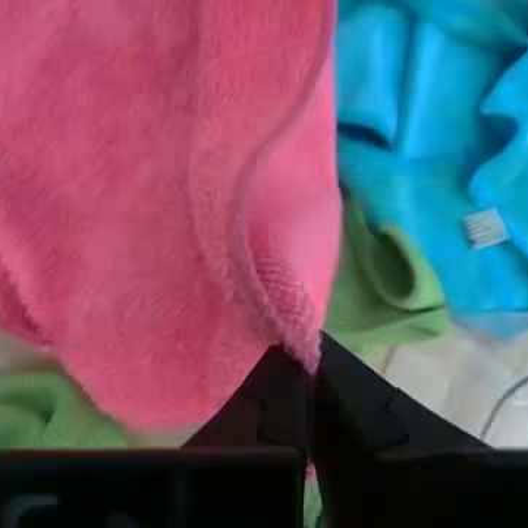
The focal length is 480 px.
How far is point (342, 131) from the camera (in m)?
0.225
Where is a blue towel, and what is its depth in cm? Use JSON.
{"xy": [449, 63], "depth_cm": 27.8}
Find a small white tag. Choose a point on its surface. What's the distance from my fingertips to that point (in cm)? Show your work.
Where the fingertips would meet: at (311, 348), depth ≈ 10.9 cm
Small white tag: at (484, 228), depth ≈ 27.6 cm
Ahead = object depth - fingertip depth = 27.6 - 10.9 = 16.7 cm
Right of the fingertips ≈ 11.7 cm
Down from the fingertips ≈ -4.2 cm
Distance = √(ahead² + right² + down²) = √(16.7² + 11.7² + (-4.2)²) = 20.8 cm
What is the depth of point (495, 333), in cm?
30.1
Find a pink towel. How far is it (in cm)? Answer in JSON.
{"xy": [129, 116], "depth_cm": 19.7}
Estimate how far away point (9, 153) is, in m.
0.190
